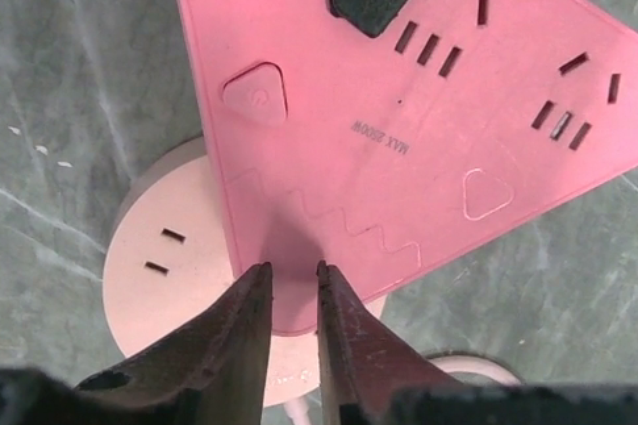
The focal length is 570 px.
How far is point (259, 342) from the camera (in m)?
0.122
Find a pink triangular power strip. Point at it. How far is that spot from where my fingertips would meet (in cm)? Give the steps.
Where the fingertips would meet: pixel (292, 272), depth ≈ 14.9 cm
Pink triangular power strip: pixel (400, 142), depth ≈ 14.6 cm
Forward = object depth − fingertip depth = 14.6 − 14.9 = -0.3 cm
Right of the fingertips ≈ 2.8 cm
Down from the fingertips ≈ -3.4 cm
Total distance = √(forward² + right² + down²) = √((-0.3)² + 2.8² + (-3.4)²) = 4.4 cm
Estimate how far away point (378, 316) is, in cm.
23.1
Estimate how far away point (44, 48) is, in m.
0.189
